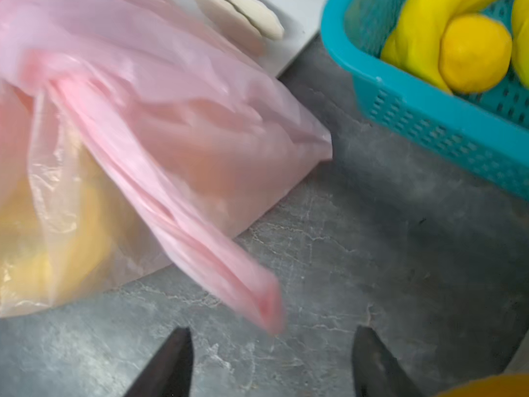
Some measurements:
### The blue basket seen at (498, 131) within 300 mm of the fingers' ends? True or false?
True

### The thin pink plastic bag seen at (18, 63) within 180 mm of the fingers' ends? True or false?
True

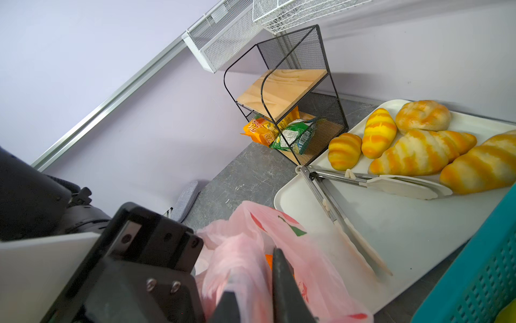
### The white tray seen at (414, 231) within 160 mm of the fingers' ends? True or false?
False

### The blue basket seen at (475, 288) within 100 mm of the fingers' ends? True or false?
False

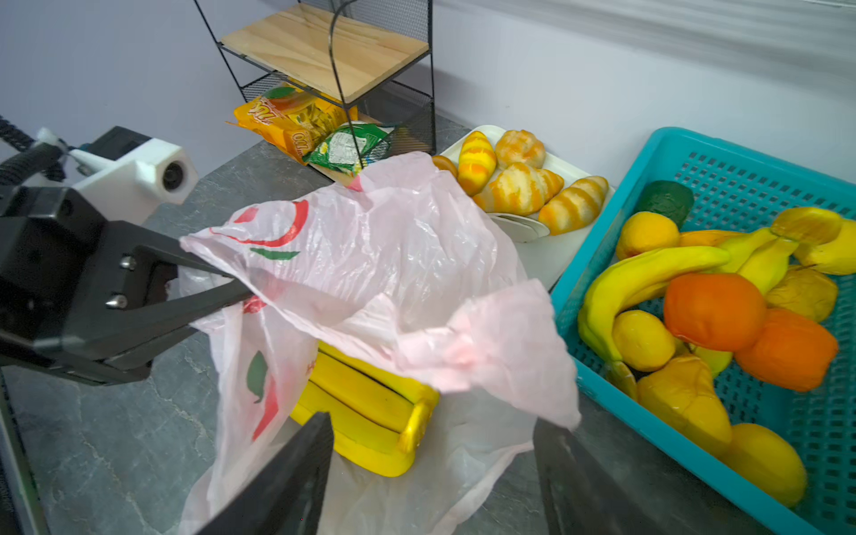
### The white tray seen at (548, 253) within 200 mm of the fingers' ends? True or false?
False

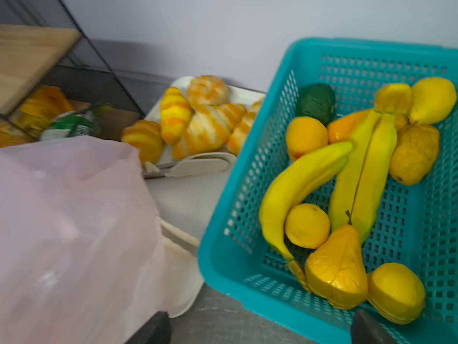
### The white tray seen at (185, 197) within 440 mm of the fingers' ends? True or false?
True

